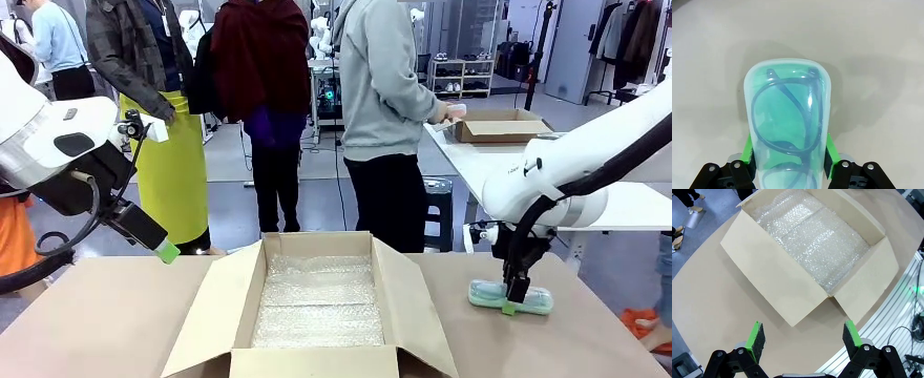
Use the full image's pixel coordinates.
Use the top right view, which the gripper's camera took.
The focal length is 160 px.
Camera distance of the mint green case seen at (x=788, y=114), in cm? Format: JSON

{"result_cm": 10.9}

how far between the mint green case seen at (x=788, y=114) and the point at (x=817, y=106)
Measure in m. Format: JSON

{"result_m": 0.020}

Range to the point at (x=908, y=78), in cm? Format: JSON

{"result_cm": 13.5}

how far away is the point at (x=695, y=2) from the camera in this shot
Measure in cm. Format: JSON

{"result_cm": 11.0}

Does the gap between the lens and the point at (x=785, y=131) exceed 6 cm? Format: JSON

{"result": true}

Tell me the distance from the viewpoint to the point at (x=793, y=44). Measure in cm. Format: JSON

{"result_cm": 12.5}

